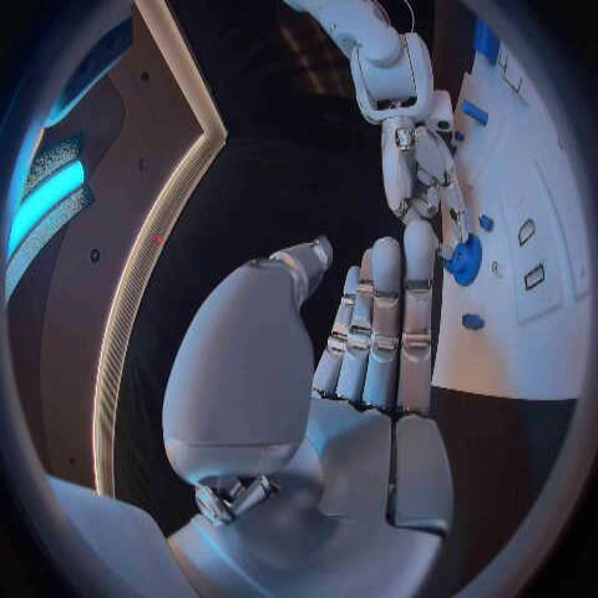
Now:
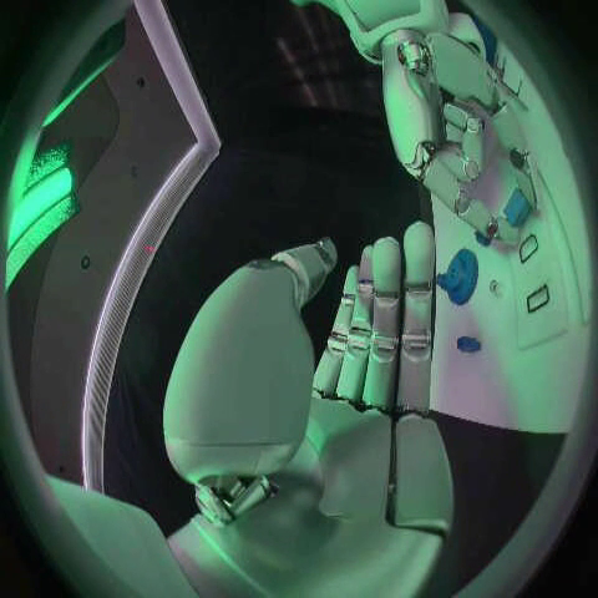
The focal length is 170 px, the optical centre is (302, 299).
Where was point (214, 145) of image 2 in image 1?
[221, 134]
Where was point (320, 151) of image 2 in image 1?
[327, 139]
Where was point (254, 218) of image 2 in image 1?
[263, 206]
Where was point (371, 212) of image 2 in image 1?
[379, 199]
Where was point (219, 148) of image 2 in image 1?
[225, 138]
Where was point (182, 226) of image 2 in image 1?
[190, 215]
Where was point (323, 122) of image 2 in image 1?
[329, 110]
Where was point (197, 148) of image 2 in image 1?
[204, 138]
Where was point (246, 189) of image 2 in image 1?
[253, 178]
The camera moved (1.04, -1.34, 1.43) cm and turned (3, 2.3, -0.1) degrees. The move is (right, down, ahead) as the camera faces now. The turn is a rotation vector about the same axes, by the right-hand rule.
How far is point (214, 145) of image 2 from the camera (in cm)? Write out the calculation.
Same point in image 1: (221, 134)
Lens distortion: too large to triangulate
Estimated depth ≈ 121.6 cm
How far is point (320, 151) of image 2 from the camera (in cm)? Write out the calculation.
Same point in image 1: (327, 139)
Lens distortion: too large to triangulate
Estimated depth ≈ 108.1 cm
